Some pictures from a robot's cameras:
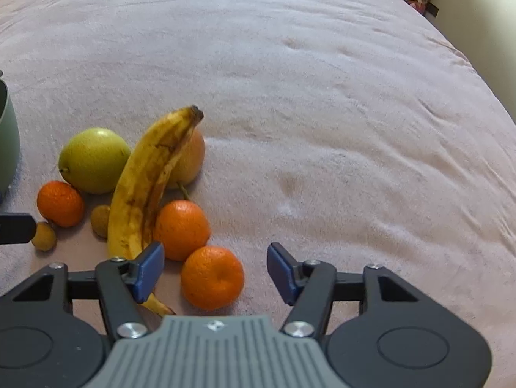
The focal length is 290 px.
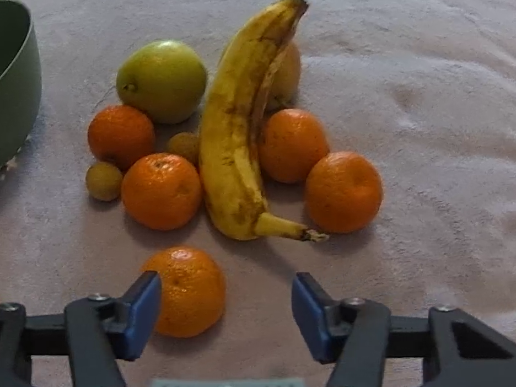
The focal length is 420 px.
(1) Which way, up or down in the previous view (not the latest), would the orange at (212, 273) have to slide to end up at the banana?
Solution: Up.
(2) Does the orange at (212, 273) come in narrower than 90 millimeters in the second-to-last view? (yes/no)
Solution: Yes.
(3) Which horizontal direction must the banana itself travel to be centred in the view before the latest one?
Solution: Right.
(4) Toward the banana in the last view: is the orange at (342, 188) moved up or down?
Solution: Up.
